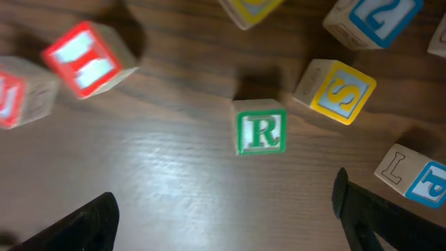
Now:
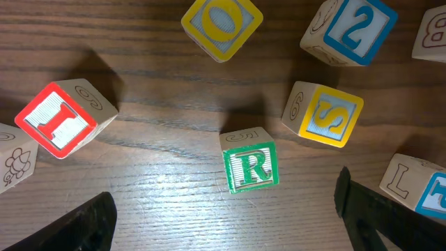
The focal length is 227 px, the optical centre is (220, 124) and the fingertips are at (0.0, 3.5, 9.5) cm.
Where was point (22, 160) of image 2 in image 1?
[42, 98]
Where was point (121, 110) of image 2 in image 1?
[142, 64]
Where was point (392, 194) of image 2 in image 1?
[385, 180]
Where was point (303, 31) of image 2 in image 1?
[327, 10]
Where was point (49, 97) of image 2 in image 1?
[81, 35]
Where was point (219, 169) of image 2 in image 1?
[226, 135]
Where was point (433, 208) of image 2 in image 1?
[422, 195]
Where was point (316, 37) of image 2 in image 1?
[341, 15]
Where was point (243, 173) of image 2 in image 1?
[253, 136]
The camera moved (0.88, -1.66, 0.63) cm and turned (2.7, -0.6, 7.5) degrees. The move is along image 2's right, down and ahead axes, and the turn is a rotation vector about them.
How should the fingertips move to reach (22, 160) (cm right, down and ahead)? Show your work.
Same point in image 1: (42, 98)
Lens distortion: small
Corrected for the turn = (42, 98) rotated by (-2.7, 0.6, -7.5) degrees = (45, 132)
Disparity in y = 132 − 160 = -28 px
Pixels from centre = 132 − 124 = 8 px
Depth = (focal length × move down − pixels from centre × move ahead) ÷ disparity = (227 × (-1.66) − 8 × 0.63) ÷ (-28) = (-376.82 − 5.04) ÷ (-28) = -381.86 ÷ (-28) = 13.6 cm
Right of the camera = (x − centre x) × depth ÷ focal length = (22 − 220) × 13.6 ÷ 227 = -11.9 cm
Down from the camera = (y − centre y) × depth ÷ focal length = (160 − 124) × 13.6 ÷ 227 = 2.2 cm
From the fingertips = (right, down, depth) − fingertips = (-11.9, 2.2, 13.6) − (0.0, 3.5, 9.5) = (-11.9, -1.3, 4.1) cm
Would the fingertips close on that exact spot? no
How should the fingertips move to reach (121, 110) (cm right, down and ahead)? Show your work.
Same point in image 1: (142, 64)
Lens distortion: small
Corrected for the turn = (142, 64) rotated by (-2.7, 0.6, -7.5) degrees = (139, 86)
Disparity in y = 86 − 110 = -24 px
Pixels from centre = 86 − 124 = -38 px
Depth = (focal length × move down − pixels from centre × move ahead) ÷ disparity = (227 × (-1.66) − (-38) × 0.63) ÷ (-24) = (-376.82 − (-23.94)) ÷ (-24) = -352.88 ÷ (-24) = 14.7 cm
Right of the camera = (x − centre x) × depth ÷ focal length = (121 − 220) × 14.7 ÷ 227 = -6.4 cm
Down from the camera = (y − centre y) × depth ÷ focal length = (110 − 124) × 14.7 ÷ 227 = -0.9 cm
From the fingertips = (right, down, depth) − fingertips = (-6.4, -0.9, 14.7) − (0.0, 3.5, 9.5) = (-6.4, -4.4, 5.2) cm
Would the fingertips close on that exact spot? no
